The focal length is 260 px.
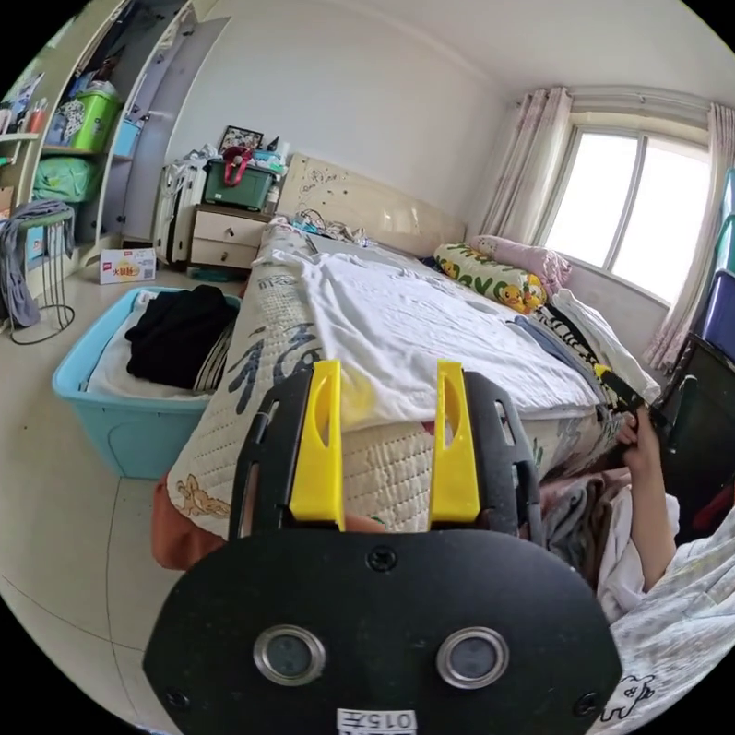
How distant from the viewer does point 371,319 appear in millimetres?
435

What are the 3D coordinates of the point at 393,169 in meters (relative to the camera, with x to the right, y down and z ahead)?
(0.313, -2.735, 2.921)

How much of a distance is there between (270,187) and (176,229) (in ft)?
3.80

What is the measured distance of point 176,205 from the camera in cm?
186.3

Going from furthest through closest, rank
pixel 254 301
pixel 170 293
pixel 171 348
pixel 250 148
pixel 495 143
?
pixel 495 143
pixel 250 148
pixel 170 293
pixel 171 348
pixel 254 301

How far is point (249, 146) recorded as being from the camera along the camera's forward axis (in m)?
2.17

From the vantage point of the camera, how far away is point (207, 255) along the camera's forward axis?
221.1cm

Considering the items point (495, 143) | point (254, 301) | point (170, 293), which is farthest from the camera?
point (495, 143)

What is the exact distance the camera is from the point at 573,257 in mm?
2337

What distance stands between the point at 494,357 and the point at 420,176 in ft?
12.46

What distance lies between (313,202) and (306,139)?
853 mm

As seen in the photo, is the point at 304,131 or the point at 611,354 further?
the point at 304,131

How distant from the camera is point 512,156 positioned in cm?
256.7

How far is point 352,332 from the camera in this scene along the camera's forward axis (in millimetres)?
380

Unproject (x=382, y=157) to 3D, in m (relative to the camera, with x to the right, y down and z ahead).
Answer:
(0.149, -2.833, 2.785)

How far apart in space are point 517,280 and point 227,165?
3.19 meters

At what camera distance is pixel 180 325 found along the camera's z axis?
28.63 inches

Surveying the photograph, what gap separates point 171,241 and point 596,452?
3.68 m

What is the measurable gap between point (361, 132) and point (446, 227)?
6.376ft

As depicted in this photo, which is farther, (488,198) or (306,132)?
(488,198)

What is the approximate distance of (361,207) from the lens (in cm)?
309.3

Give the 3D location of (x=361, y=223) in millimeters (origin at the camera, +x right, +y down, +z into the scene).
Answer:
(-100, -1954, 3194)

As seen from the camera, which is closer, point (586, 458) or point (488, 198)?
point (586, 458)
